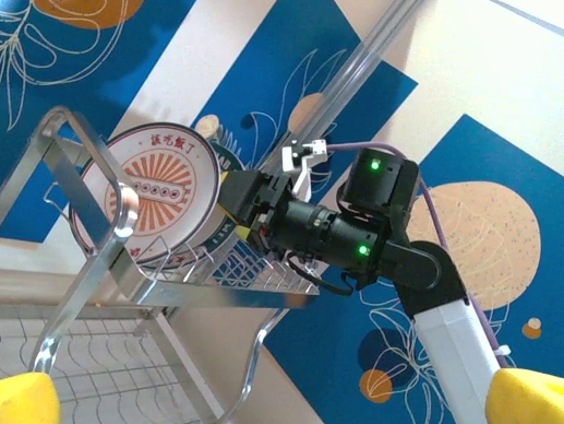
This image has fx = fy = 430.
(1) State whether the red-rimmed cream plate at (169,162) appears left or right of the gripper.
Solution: Left, I think.
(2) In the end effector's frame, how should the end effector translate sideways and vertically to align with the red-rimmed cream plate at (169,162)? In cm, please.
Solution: It's 11.3 centimetres left and 6.9 centimetres down.
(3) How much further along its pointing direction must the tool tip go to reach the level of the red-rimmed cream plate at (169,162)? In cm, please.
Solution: 41.3 centimetres in the pointing direction.
